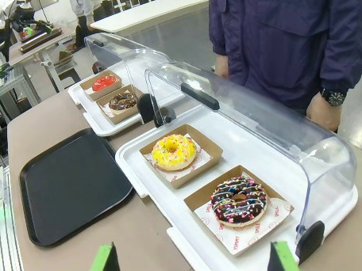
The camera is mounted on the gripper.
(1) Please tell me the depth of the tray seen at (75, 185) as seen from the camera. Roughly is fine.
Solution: Around 63 centimetres
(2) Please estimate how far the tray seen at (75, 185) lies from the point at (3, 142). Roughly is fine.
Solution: Around 202 centimetres
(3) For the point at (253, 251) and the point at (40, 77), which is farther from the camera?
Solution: The point at (40, 77)
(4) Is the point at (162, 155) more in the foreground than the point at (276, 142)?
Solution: Nope
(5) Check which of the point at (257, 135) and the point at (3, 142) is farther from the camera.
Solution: The point at (3, 142)
